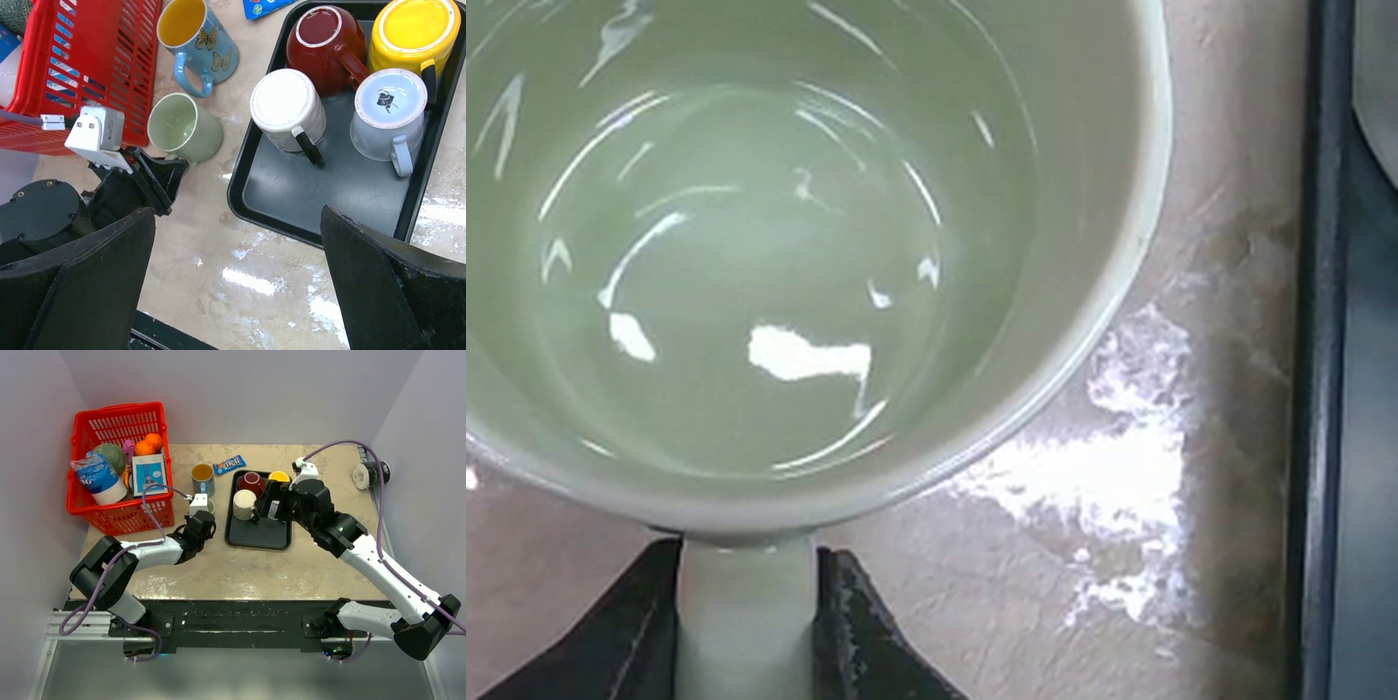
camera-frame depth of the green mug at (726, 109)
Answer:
16.8 cm
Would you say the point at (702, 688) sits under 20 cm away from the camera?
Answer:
Yes
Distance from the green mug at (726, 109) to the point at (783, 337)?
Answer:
3.4 cm
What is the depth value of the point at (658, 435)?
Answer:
15.7 cm
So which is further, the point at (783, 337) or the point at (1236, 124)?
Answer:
The point at (1236, 124)
